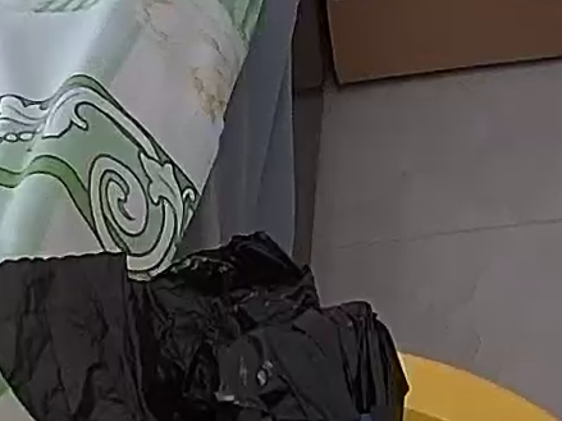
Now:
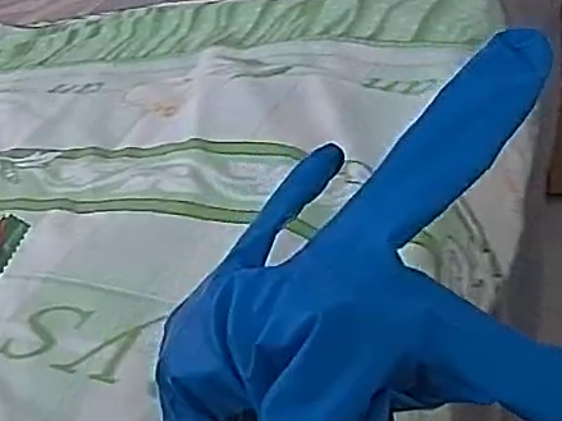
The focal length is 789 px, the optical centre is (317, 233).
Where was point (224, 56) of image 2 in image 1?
out of view
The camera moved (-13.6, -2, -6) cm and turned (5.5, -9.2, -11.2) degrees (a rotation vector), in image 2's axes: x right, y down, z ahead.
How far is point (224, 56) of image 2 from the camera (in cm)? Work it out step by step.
In image 1: out of view, so can't triangulate
Depth by eye ≈ 78.2 cm
